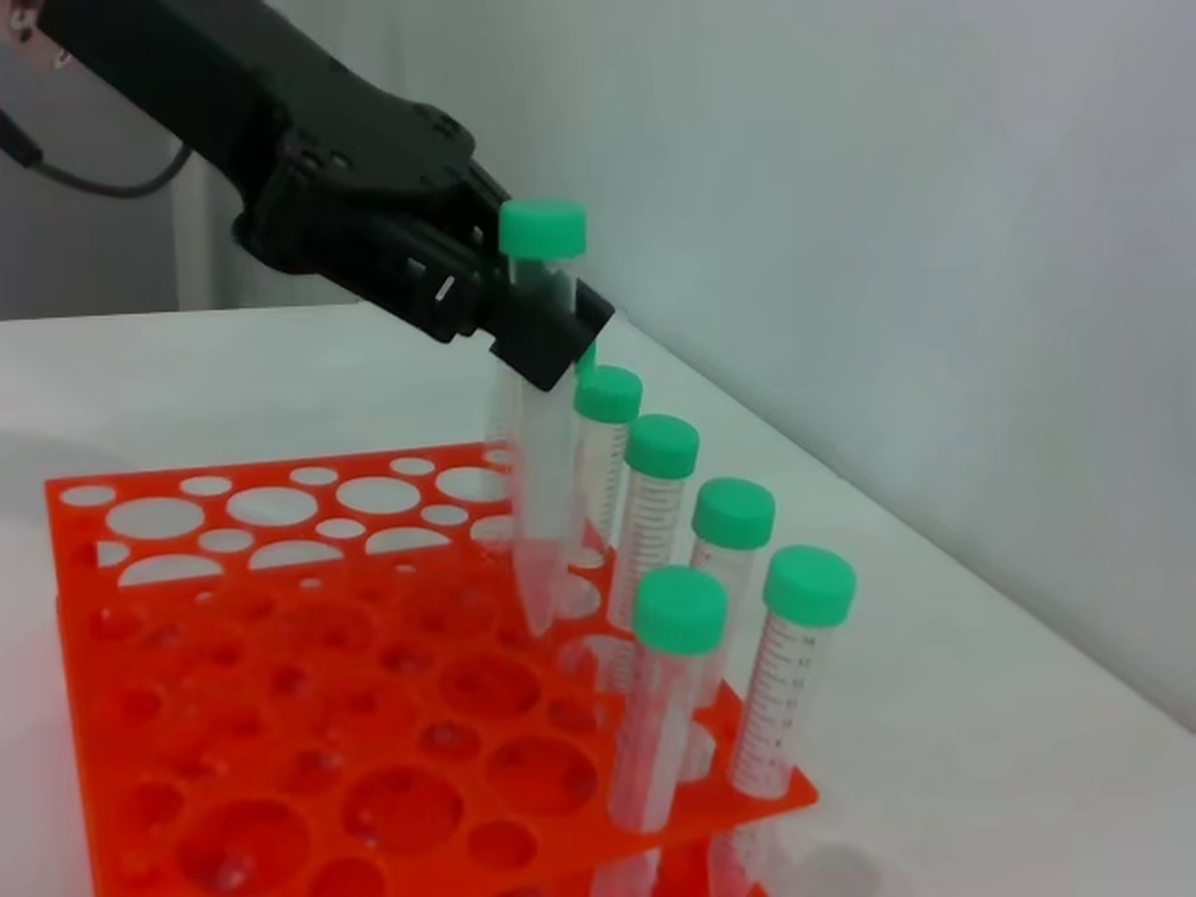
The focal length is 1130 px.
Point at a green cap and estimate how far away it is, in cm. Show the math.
Location: (679, 598)
Edge pixels: (636, 603), (726, 618)
Span in pixels = √((726 − 636)² + (618 − 603)²) = 91 px
Actual span ≈ 1.9 cm
Depth = focal length × actual span ÷ span in pixels = 1130 × 1.9 ÷ 91 = 23.6 cm
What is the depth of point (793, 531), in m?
0.516
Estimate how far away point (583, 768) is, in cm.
28.9
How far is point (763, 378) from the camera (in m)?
0.619
